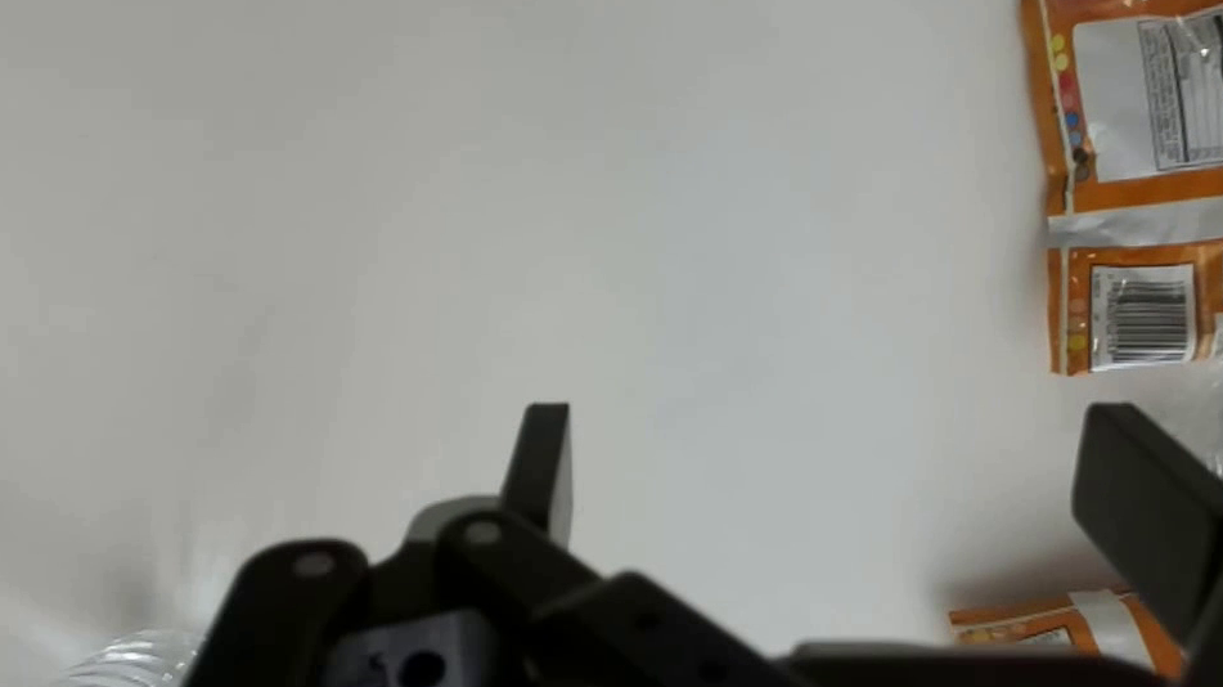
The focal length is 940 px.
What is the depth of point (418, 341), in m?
0.34
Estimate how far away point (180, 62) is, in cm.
33.1
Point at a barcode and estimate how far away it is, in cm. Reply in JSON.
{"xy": [1140, 295], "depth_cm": 31.1}
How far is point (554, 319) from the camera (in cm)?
33.6
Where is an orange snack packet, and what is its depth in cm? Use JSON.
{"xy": [1100, 623], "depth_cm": 31.6}
